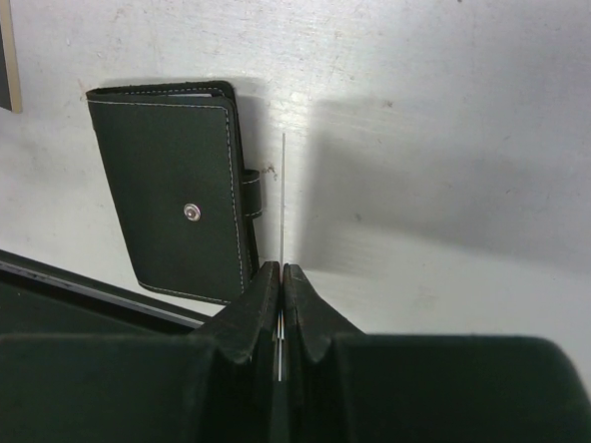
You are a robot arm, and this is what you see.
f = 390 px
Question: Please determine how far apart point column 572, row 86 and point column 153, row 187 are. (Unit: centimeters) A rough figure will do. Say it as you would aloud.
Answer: Seventeen centimetres.

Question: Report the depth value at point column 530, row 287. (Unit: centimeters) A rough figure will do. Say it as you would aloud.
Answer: Eighteen centimetres.

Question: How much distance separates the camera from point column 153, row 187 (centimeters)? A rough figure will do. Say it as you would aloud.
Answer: Eighteen centimetres.

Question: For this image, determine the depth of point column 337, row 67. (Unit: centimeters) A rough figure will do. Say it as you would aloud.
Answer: Fifteen centimetres.

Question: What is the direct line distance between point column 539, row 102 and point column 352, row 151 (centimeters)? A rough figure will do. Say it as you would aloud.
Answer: Seven centimetres.

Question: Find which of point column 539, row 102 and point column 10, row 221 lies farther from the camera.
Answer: Point column 10, row 221.

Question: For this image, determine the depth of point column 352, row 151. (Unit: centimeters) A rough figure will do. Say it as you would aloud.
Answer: Seventeen centimetres.

